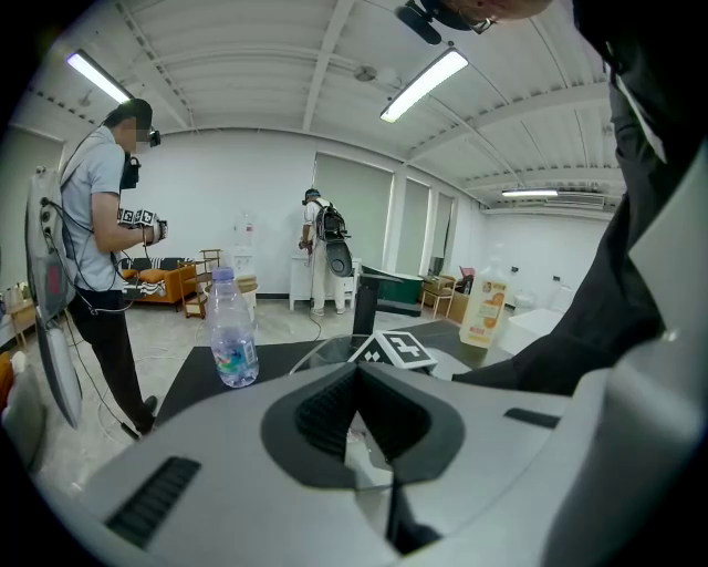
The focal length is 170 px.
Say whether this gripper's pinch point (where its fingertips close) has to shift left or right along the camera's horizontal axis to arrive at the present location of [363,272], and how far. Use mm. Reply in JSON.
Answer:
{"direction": "right", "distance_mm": 131}

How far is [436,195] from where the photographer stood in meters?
3.31

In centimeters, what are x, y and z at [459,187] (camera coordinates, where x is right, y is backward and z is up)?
(245.9, -323.7, 223.9)

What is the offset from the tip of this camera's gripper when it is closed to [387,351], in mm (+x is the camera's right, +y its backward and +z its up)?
(30, -75, -27)

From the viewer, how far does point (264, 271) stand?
2422 millimetres

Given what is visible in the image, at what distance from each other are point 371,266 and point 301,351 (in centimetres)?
294.5

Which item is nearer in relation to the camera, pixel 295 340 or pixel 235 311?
pixel 235 311

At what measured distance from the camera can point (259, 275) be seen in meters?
2.40

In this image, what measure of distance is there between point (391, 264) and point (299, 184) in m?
2.19

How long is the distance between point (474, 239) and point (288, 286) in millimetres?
4855

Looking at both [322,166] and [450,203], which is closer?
[322,166]

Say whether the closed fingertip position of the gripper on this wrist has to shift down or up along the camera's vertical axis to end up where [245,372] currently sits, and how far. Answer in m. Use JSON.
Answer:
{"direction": "down", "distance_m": 0.097}

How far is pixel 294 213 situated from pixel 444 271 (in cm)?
369.1

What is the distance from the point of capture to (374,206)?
297.4cm

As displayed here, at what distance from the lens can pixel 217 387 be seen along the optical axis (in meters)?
0.21

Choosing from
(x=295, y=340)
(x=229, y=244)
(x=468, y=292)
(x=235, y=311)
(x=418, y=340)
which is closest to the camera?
(x=235, y=311)

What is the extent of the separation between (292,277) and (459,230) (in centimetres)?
406.9

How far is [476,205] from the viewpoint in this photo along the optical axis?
385.3 centimetres

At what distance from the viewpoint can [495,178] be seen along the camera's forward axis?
2555mm

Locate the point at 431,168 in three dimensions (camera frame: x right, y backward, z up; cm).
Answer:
(159.3, -288.4, 236.2)

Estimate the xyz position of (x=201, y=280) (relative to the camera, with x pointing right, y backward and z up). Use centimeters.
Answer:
(-200.3, -173.8, 2.8)

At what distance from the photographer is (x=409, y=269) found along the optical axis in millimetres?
3555

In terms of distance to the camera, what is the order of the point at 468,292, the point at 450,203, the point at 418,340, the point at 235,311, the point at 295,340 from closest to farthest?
the point at 235,311, the point at 418,340, the point at 295,340, the point at 468,292, the point at 450,203

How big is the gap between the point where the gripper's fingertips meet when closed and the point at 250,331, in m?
0.23

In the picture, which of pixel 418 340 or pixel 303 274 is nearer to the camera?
pixel 418 340

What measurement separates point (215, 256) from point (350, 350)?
2.72 metres

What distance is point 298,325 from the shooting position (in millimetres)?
1906
